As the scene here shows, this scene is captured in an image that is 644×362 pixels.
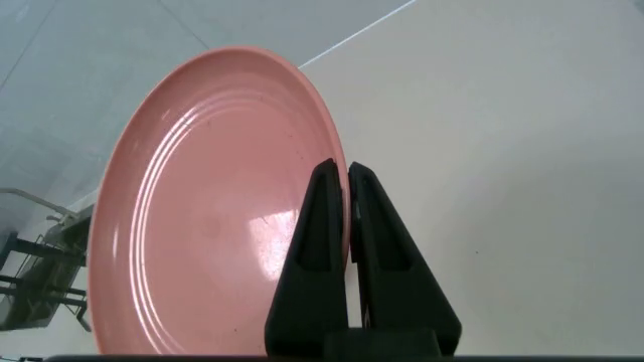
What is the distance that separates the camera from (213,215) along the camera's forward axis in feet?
0.550

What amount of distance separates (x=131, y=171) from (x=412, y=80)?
388 mm

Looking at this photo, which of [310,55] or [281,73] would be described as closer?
[281,73]

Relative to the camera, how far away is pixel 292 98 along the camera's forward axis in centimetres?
14.5

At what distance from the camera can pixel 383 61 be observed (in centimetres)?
52.7

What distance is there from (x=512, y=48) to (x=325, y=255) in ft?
1.344

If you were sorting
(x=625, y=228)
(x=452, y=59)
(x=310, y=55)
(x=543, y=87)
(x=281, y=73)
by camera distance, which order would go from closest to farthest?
(x=281, y=73)
(x=625, y=228)
(x=543, y=87)
(x=452, y=59)
(x=310, y=55)

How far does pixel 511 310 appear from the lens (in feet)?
0.814

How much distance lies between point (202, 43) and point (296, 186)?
0.687 metres

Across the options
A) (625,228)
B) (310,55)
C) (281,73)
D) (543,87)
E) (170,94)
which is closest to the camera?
(281,73)

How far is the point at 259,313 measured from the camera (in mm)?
145

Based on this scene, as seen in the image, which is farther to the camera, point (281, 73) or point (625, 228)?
point (625, 228)

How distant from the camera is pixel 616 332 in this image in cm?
20.7

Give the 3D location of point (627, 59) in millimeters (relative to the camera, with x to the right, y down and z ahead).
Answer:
(279, -114, 287)

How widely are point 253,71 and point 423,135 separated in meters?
0.285

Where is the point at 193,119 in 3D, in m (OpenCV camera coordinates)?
(-0.069, -0.037, 0.181)

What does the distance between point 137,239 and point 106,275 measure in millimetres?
24

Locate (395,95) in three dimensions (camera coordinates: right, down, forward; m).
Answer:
(0.111, -0.129, 0.464)

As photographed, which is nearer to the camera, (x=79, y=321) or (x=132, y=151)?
(x=132, y=151)

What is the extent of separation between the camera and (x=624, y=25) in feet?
1.003

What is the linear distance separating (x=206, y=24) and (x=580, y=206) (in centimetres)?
70.7

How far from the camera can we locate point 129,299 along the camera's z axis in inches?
6.95

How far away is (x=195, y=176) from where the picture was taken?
177 mm
